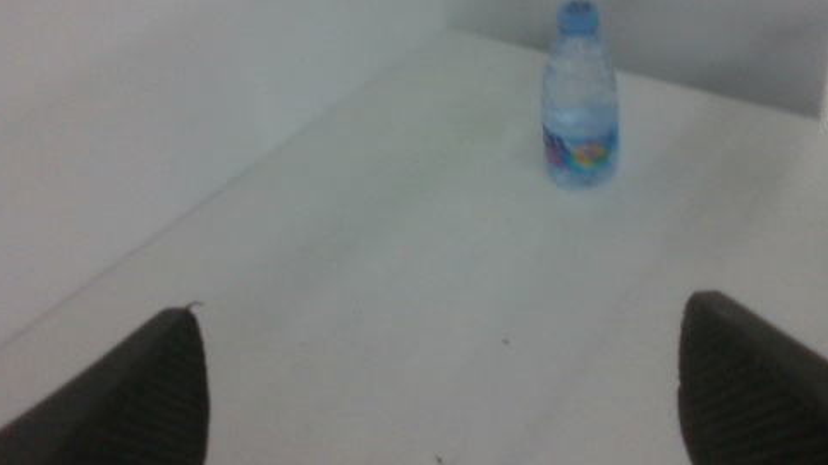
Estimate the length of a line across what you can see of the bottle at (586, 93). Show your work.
Physical size: about 5.8 cm
Edge pixels: (543, 93), (615, 93)
Size in pixels = 615 - 543 = 72 px
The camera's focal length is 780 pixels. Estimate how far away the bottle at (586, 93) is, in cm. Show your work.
Depth = focal length * physical size / size in pixels = 780 * 5.8 / 72 = 62.8 cm
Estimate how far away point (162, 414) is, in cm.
9.8
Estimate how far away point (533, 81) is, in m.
0.813
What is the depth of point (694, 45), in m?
0.925
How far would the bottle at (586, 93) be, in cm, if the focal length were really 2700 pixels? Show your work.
Depth = focal length * physical size / size in pixels = 2700 * 5.8 / 72 = 217.5 cm
